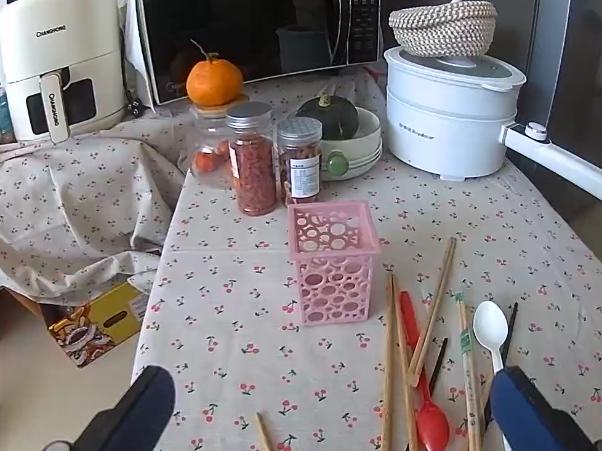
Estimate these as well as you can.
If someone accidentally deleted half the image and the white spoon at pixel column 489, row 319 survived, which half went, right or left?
left

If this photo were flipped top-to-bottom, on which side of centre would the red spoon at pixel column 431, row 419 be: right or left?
right

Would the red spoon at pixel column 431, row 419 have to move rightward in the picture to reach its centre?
no

